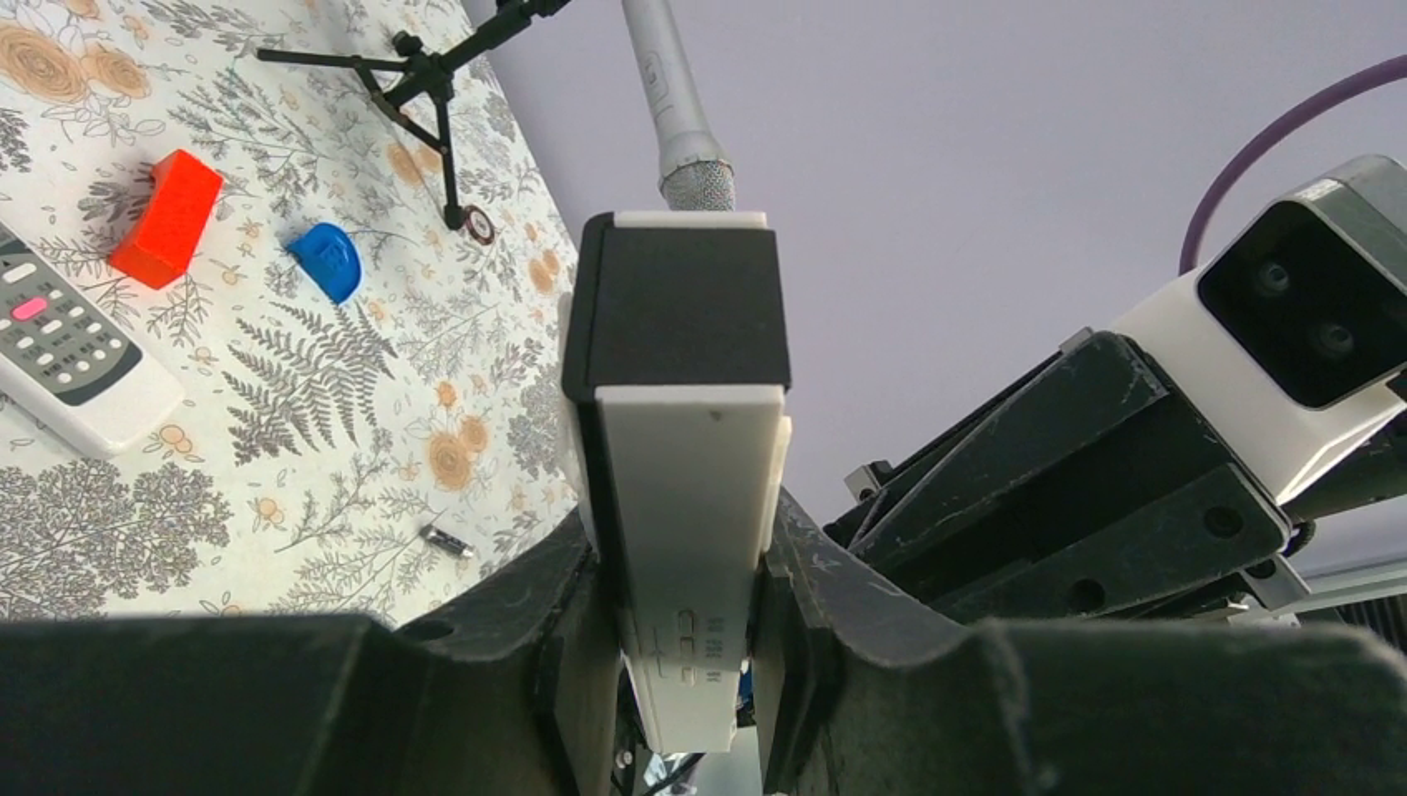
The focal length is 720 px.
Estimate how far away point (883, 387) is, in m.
0.84
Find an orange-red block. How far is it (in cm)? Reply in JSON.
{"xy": [153, 252], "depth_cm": 35.6}
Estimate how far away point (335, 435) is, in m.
0.45
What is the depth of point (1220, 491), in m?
0.16
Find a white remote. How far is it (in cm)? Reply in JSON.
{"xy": [80, 377], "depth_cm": 31.5}
